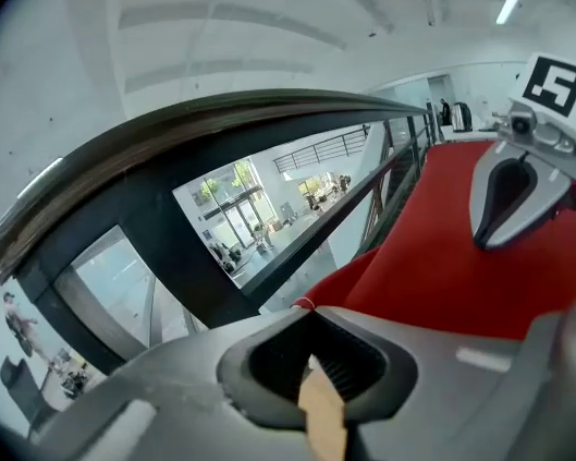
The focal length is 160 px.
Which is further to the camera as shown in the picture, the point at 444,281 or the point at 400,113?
the point at 400,113

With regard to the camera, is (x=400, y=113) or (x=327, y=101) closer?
(x=327, y=101)

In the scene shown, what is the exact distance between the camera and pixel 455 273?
135 millimetres

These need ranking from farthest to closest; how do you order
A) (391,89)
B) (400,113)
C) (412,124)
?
(391,89), (412,124), (400,113)

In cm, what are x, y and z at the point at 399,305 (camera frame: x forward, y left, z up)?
(15.0, -12.0, -8.5)

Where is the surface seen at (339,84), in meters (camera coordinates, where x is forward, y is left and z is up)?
(4.220, -1.591, 4.927)

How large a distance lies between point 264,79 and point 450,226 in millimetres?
6206

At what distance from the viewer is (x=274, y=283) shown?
0.806 feet

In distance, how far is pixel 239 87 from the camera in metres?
4.066

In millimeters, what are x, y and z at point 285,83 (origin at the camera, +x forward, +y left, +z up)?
(4710, 220, 5262)

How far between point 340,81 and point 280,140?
6.451 meters

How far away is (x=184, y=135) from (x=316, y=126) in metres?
0.195

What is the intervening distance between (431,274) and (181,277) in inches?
11.07

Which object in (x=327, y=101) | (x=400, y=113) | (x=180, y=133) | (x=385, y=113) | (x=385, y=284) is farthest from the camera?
(x=400, y=113)

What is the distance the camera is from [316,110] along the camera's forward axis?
8.64 inches

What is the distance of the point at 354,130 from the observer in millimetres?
5112

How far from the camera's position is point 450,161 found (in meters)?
0.389

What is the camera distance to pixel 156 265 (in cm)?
13.7

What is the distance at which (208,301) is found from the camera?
0.170 m

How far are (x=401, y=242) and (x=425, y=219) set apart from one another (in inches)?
2.99

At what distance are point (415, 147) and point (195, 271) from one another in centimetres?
140.6

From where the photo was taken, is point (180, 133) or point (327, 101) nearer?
point (180, 133)

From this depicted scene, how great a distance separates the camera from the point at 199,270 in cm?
16.3
